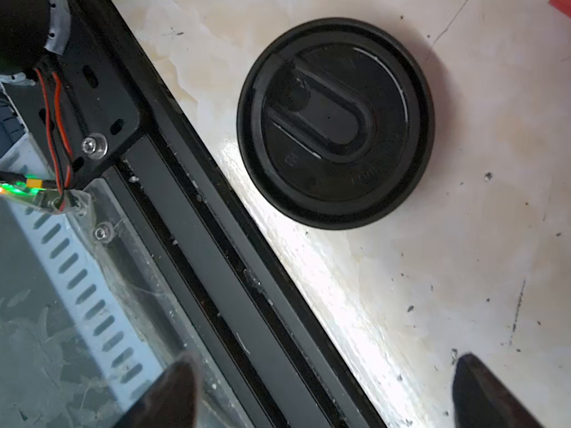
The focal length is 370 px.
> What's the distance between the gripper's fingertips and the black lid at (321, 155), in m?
That's about 0.103 metres.
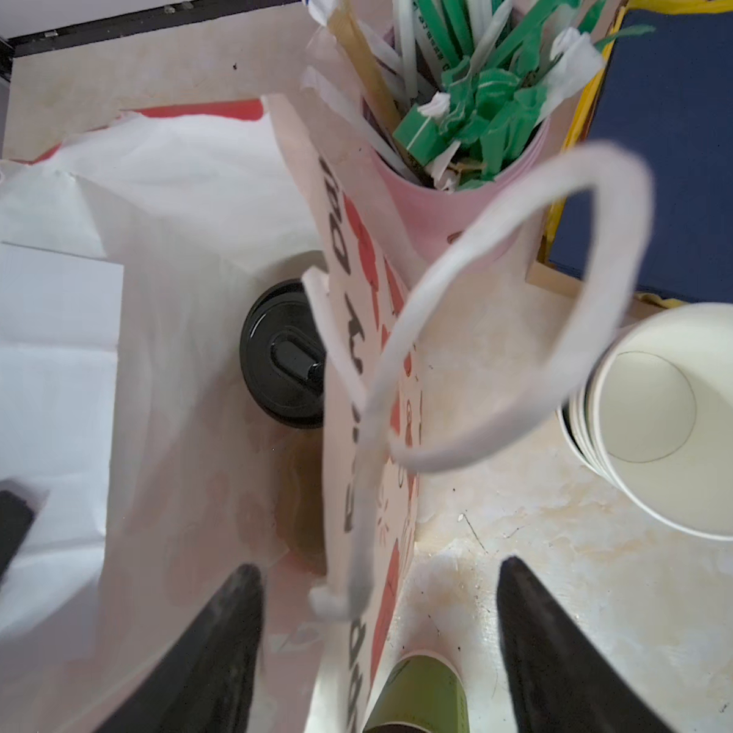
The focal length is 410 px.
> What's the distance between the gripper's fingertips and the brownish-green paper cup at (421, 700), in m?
That's about 0.253 metres.
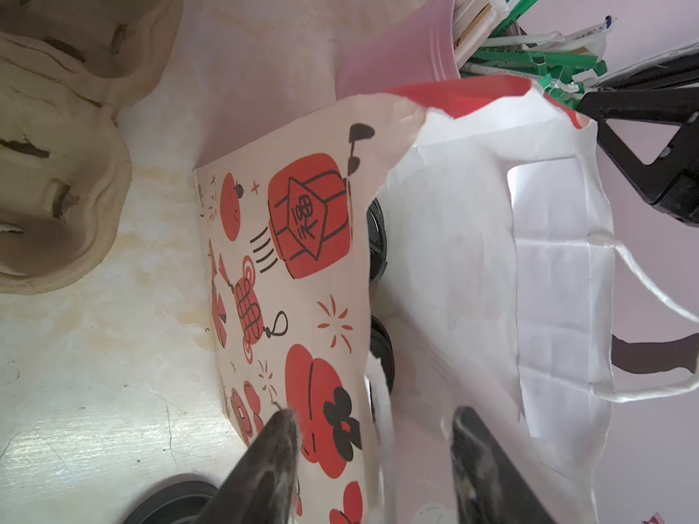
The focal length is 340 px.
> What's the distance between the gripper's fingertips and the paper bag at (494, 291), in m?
That's about 0.148 metres.
